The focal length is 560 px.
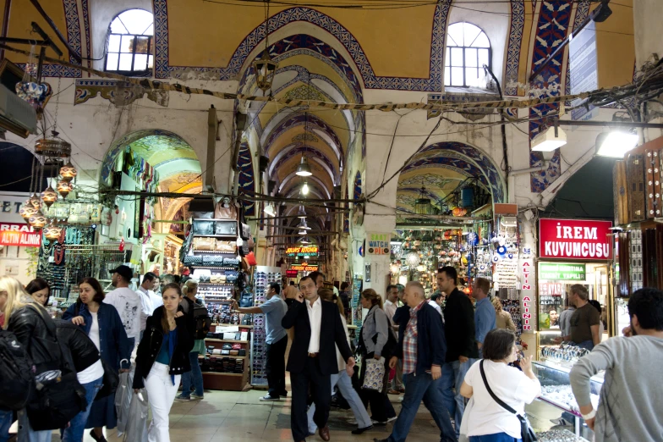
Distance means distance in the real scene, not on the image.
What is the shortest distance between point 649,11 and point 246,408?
670 cm

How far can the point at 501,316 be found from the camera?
784cm

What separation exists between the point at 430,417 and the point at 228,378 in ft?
9.95

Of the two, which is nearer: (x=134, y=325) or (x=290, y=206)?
(x=134, y=325)

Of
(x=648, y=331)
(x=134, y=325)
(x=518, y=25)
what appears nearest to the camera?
(x=648, y=331)

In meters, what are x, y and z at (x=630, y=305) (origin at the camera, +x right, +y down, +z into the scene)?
(1.56, 0.44, 2.90)

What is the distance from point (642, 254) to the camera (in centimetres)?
568

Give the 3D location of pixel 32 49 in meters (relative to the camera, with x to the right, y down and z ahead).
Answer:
(-3.78, -2.17, 7.05)

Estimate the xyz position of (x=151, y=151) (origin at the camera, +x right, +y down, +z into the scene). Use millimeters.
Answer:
(-4420, -1695, 13703)

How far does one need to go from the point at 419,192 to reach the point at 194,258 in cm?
942

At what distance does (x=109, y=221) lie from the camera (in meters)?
11.4

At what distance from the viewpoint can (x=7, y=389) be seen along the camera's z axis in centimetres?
303

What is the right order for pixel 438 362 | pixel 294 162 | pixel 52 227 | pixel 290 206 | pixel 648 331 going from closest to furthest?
pixel 648 331, pixel 438 362, pixel 52 227, pixel 294 162, pixel 290 206

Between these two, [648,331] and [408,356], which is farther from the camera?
[408,356]

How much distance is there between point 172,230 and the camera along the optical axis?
726 inches

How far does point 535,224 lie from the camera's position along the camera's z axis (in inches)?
436

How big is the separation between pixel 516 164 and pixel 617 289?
217 inches

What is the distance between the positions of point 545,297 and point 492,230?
1746mm

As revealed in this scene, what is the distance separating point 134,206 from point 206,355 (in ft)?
20.1

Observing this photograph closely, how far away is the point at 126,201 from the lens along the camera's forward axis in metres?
12.5

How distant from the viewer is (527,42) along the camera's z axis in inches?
455

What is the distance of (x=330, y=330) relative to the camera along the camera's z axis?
5.45 meters

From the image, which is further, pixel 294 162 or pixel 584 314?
pixel 294 162
